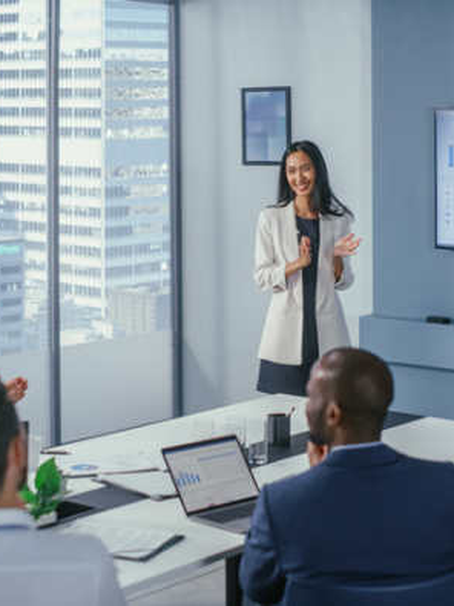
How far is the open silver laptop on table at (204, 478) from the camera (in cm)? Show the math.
Opposite edges: (206, 439), (243, 534)
Physical size ≈ 28.2 cm
Apparent size = √((243 - 206)² + (534 - 439)²) = 102 px
Focal length ≈ 1070 px
Distance = focal length × physical size / apparent size = 1070 × 28.2 / 102 = 295.8 cm
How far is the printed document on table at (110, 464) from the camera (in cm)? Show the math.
Opposite edges: (57, 466), (152, 462)
Physical size ≈ 30.1 cm
Apparent size = √((152 - 57)² + (466 - 462)²) = 95 px
Distance = focal length × physical size / apparent size = 1070 × 30.1 / 95 = 339.0 cm
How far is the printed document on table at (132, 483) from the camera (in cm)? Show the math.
Opposite edges: (96, 479), (170, 475)
Physical size ≈ 22.0 cm
Apparent size = √((170 - 96)² + (479 - 475)²) = 74 px
Distance = focal length × physical size / apparent size = 1070 × 22.0 / 74 = 318.1 cm
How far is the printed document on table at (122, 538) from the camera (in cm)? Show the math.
Opposite edges: (61, 530), (171, 545)
Physical size ≈ 27.7 cm
Apparent size = √((171 - 61)² + (545 - 530)²) = 111 px
Distance = focal length × physical size / apparent size = 1070 × 27.7 / 111 = 267.0 cm
